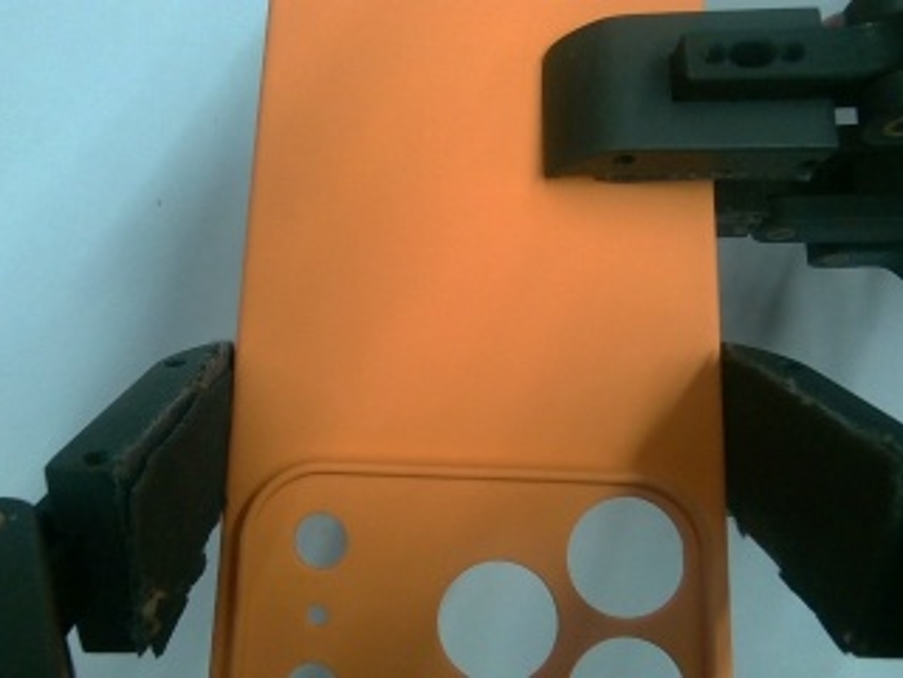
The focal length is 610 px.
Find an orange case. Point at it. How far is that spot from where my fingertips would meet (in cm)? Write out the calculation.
Where the fingertips would meet: at (469, 379), depth ≈ 11.4 cm
Orange case: at (478, 382), depth ≈ 8.9 cm
Ahead = object depth − fingertip depth = 8.9 − 11.4 = -2.5 cm
Right of the fingertips ≈ -0.1 cm
Down from the fingertips ≈ -0.1 cm
Distance = √(ahead² + right² + down²) = √((-2.5)² + (-0.1)² + (-0.1)²) = 2.5 cm
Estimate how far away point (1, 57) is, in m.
0.183
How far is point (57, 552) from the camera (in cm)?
6.2
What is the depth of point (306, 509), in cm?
8.8
